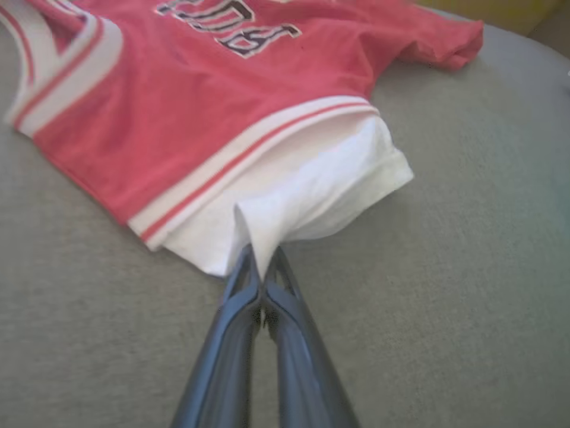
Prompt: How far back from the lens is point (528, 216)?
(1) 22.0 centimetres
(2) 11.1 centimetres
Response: 1

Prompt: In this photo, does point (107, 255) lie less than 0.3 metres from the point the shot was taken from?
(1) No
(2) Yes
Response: 2

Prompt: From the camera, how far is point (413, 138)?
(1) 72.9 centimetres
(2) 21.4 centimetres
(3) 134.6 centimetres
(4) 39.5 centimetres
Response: 2

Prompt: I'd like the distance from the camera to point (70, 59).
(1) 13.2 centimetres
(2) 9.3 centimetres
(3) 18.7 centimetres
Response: 1

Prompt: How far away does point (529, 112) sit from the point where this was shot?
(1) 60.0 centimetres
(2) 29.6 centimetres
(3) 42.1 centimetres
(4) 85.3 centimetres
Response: 2

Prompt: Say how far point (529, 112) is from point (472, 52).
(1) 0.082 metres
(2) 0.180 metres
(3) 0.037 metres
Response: 1

